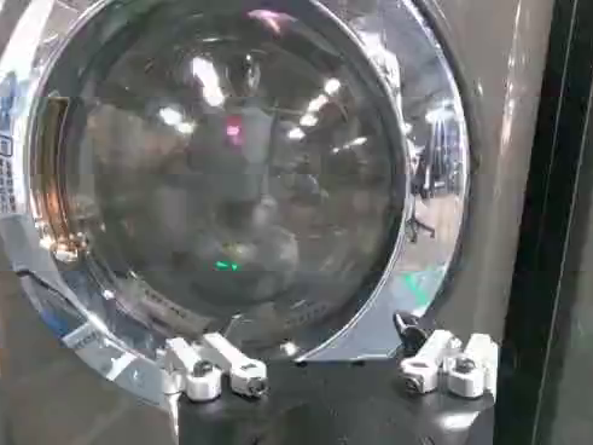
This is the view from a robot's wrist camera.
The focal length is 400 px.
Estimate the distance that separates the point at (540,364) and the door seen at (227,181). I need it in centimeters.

Straight line: 48.5 centimeters.

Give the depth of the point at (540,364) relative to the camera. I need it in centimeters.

It's about 52.5 centimeters away.

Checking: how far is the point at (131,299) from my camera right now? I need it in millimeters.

Roughly 547 millimeters.

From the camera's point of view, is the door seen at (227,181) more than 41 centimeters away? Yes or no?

Yes.

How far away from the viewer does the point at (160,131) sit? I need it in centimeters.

52.3 centimeters, roughly.

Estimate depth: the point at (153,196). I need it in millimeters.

Maybe 547 millimeters.

